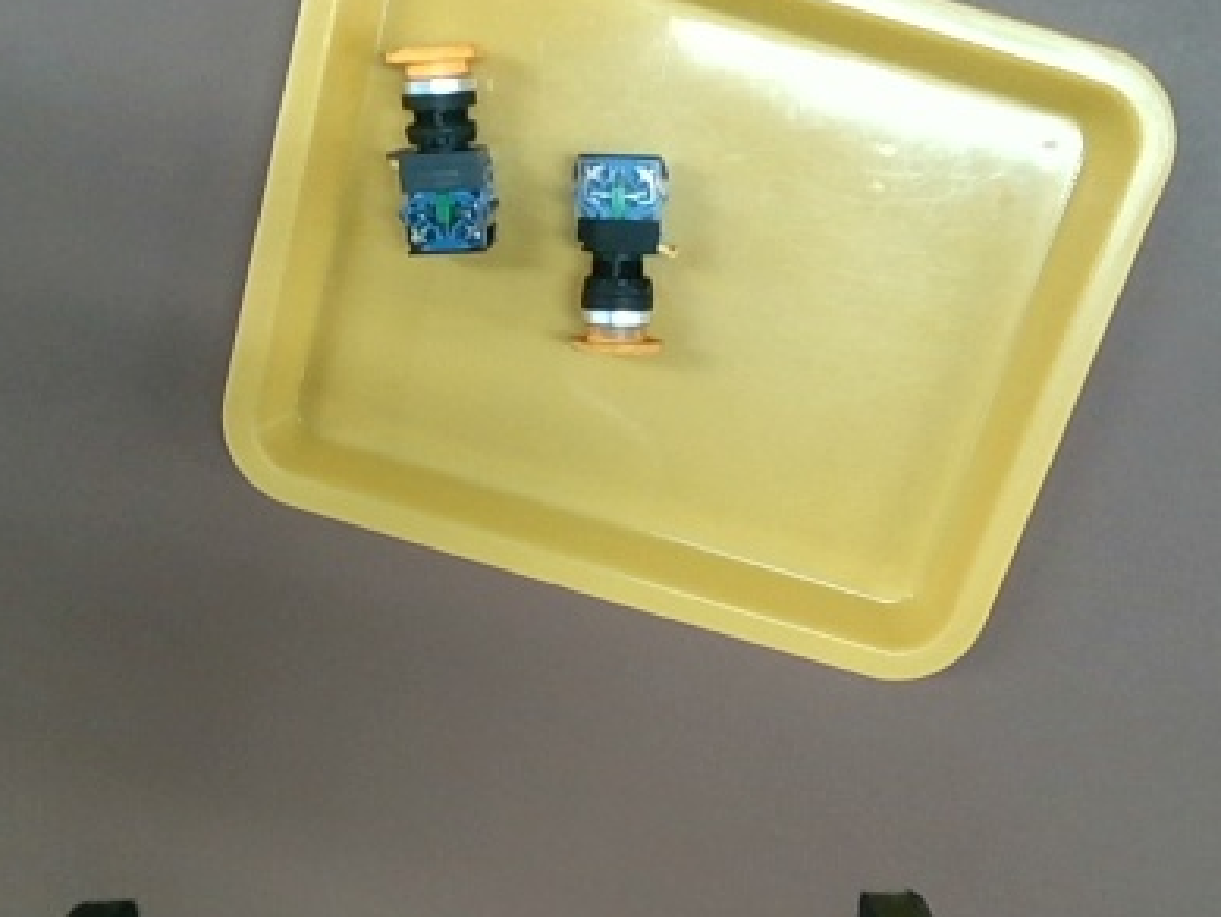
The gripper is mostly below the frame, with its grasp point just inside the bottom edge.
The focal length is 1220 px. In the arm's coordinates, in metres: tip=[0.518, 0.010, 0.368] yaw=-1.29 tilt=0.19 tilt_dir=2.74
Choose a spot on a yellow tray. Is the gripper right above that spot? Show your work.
Yellow tray: at (921, 177)
Where the gripper would land: (651, 384)
Error right in the picture ≈ 0.108 m
Error up in the picture ≈ 0.084 m
Picture right, in the arm's axes = (cos(yaw), sin(yaw)) = (cos(-1.29), sin(-1.29)) = (0.277, -0.961)
Picture up, in the arm's axes = (-sin(yaw), cos(yaw)) = (0.961, 0.277)
Move = error right × picture right + error up × picture up = 0.108 × (0.277, -0.961) + 0.084 × (0.961, 0.277) = (0.111, -0.081) m
New position = tip + move = (0.518, 0.010) + (0.111, -0.081) = (0.629, -0.071) m
Distance to move = √(0.111² + (-0.081)²) = 0.137 m
Lined up (within 0.02 m)? 0.137 ≥ 0.02, so no
